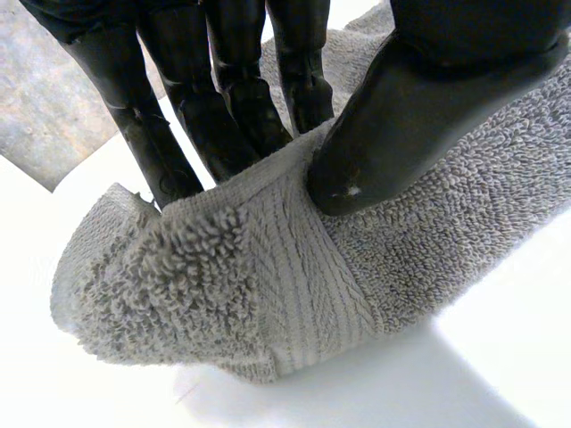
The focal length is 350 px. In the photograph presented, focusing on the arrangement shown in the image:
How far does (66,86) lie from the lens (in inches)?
21.36

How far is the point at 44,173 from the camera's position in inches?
22.86

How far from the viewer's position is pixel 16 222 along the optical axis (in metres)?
0.494

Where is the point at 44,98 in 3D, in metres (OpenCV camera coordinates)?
(-0.375, -0.183, 0.536)

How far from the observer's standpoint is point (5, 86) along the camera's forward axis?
20.11 inches

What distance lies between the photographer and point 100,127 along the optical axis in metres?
0.589

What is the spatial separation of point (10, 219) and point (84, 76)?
0.800ft

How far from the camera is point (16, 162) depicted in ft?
1.828

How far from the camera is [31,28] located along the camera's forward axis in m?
0.494

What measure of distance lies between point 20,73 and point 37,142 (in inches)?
4.05

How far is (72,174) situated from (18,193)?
3.18 inches

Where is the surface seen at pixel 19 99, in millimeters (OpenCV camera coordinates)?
(-403, -178, 524)

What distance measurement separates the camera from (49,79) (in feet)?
1.735

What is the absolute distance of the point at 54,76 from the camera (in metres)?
0.530

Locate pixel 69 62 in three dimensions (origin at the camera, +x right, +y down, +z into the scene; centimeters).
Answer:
(-33.2, -23.6, 53.0)
